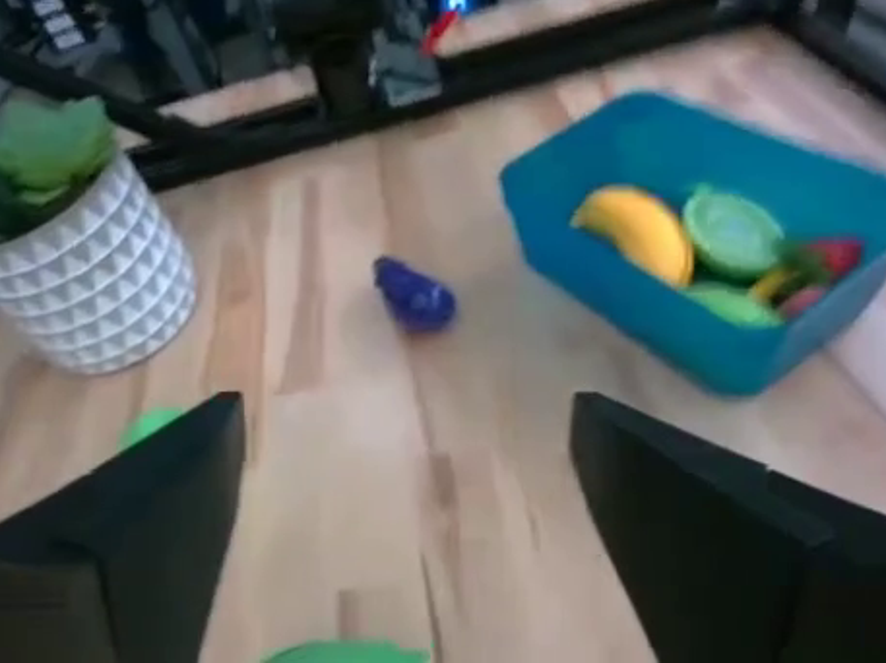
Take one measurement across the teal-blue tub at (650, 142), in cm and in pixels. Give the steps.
Actual span: about 13.7 cm
Opposite edges: (626, 333), (757, 131)
Span in pixels = sqrt((757 - 626)^2 + (333 - 131)^2) = 241 px
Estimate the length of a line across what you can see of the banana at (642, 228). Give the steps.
Actual span: about 7.7 cm
Opposite edges: (589, 196), (693, 260)
Span in pixels = sqrt((693 - 589)^2 + (260 - 196)^2) = 122 px
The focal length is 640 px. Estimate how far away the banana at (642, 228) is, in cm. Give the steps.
Distance from the camera = focal length * actual span / span in pixels = 640 * 7.7 / 122 = 40.4 cm
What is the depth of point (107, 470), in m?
0.076
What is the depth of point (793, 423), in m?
0.303
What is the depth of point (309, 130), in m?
0.585
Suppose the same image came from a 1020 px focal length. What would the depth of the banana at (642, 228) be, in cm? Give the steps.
Distance from the camera = focal length * actual span / span in pixels = 1020 * 7.7 / 122 = 64.4 cm
